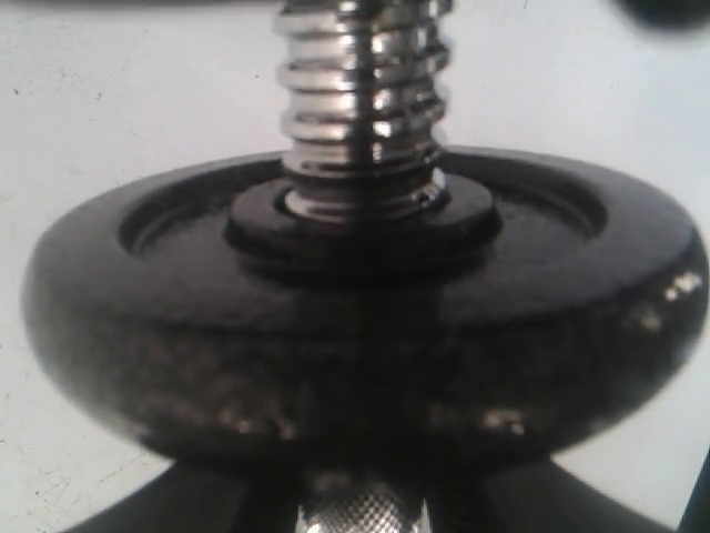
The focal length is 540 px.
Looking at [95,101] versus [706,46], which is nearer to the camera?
[95,101]

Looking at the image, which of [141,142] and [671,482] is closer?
[141,142]

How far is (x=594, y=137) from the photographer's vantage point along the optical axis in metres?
0.24

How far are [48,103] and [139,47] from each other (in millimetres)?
30

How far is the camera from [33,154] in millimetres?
152

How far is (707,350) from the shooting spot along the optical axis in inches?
10.18

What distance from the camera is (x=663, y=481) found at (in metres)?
0.25

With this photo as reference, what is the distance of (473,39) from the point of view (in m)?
0.21

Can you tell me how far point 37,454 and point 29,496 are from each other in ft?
0.04

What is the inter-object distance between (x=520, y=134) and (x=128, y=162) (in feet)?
0.49

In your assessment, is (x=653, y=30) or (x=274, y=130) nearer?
(x=274, y=130)

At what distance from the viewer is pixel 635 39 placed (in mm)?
247

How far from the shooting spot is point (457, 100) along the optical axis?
20.8 cm

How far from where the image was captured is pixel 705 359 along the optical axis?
0.849 feet

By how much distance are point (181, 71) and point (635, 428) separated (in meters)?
0.23

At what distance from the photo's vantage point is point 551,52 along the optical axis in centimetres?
22.8

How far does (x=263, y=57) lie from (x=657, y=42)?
7.37 inches

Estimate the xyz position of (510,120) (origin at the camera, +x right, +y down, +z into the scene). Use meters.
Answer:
(0.063, -0.049, 0.219)

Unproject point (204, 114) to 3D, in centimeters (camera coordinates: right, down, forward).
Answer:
(-4.6, -3.9, 16.9)

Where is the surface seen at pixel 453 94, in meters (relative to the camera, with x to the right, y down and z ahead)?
(0.038, -0.056, 0.207)

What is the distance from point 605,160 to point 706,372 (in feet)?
0.37
